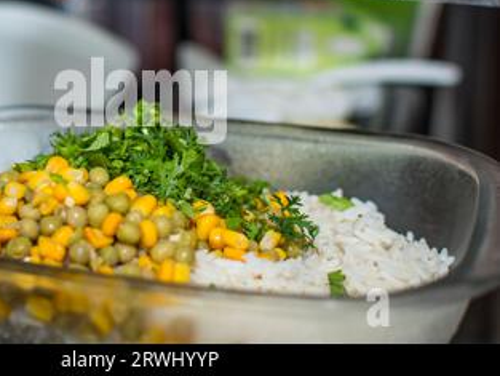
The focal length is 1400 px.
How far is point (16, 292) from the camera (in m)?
0.473
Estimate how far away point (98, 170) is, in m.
0.536
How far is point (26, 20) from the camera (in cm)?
98.9
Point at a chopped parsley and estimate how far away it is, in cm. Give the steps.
Pixel: (182, 176)
Edge pixels: (55, 135), (317, 231)
Size in pixels = sqrt((317 - 55)^2 + (231 - 135)^2) = 279 px
Real size ≈ 10.9 cm
Distance = focal length * real size / size in pixels = 1400 * 10.9 / 279 = 54.7 cm
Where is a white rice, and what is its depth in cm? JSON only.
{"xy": [305, 272], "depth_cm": 51.1}
